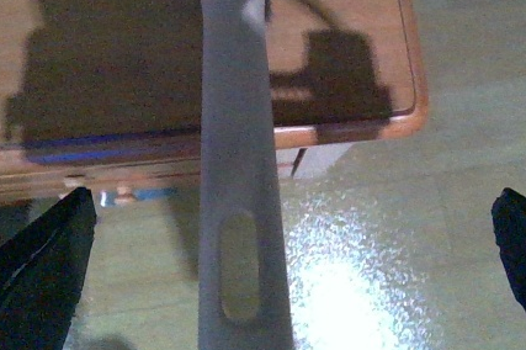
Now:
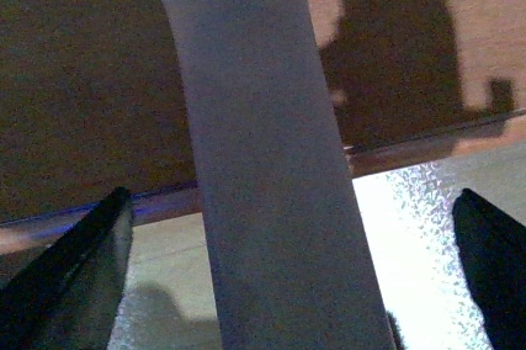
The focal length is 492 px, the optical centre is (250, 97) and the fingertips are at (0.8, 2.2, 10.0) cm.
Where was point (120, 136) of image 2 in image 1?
[145, 95]
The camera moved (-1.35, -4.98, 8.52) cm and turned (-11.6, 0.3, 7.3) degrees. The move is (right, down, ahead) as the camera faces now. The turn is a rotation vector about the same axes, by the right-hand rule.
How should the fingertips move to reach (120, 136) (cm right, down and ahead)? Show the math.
In image 1: (145, 95)
Lens distortion: small
With the camera's turn undone = (145, 95) rotated by (11.6, -0.3, -7.3) degrees = (134, 8)
Shift in y = 8 - 136 = -128 px
Pixels from centre = 8 - 97 = -89 px
Depth = (focal length × move down - pixels from centre × move ahead) / shift = (492 × (-4.98) - (-89) × 8.52) / (-128) = (-2450.16 - (-758.28)) / (-128) = -1691.88 / (-128) = 13.2 cm
Right of the camera = (x - centre x) × depth / focal length = (120 - 250) × 13.2 / 492 = -3.5 cm
Down from the camera = (y - centre y) × depth / focal length = (136 - 97) × 13.2 / 492 = 1.0 cm
Offset = (right, down, depth) - fingertips = (-3.5, 1.0, 13.2) - (0.8, 2.2, 10.0) = (-4.3, -1.2, 3.2) cm
Would the fingertips close on that exact spot? no
